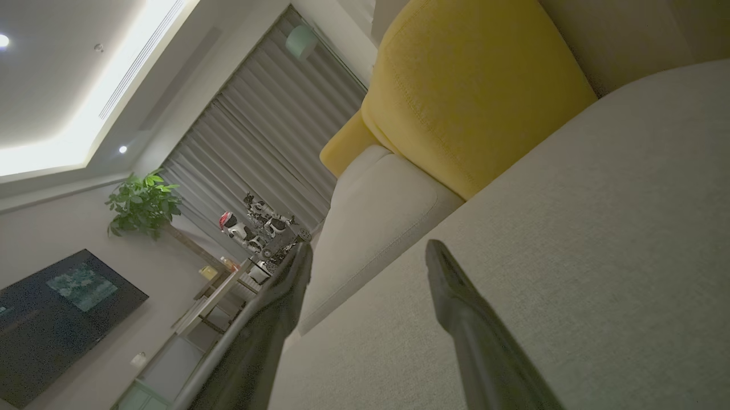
How far into the scene is the spot at <56, 57>, counting from the camera? I need it in metres.

1.94

Give me the depth of the spot at <56, 376>. I need it in metres.

1.75

I want to know how far the spot at <154, 307> is from the camera. I need it in metres.

2.70

depth check: the spot at <631, 61> beyond the spot at <183, 54>?

No.

